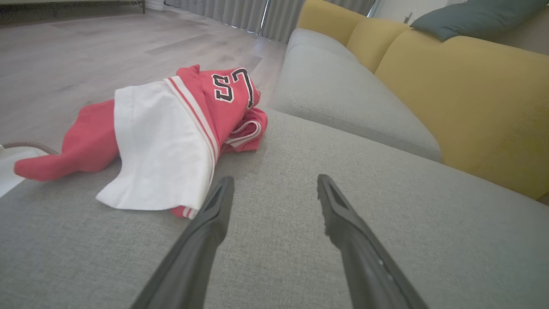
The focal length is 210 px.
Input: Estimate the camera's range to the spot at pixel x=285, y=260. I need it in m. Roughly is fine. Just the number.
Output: 0.19
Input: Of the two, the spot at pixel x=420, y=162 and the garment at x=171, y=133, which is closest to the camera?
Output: garment at x=171, y=133
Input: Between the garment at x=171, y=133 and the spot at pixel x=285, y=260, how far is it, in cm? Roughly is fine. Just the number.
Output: 16
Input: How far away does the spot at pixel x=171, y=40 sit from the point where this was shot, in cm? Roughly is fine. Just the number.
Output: 184
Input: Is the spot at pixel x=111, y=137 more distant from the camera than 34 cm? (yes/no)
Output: no
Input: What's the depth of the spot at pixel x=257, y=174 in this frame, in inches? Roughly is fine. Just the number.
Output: 10
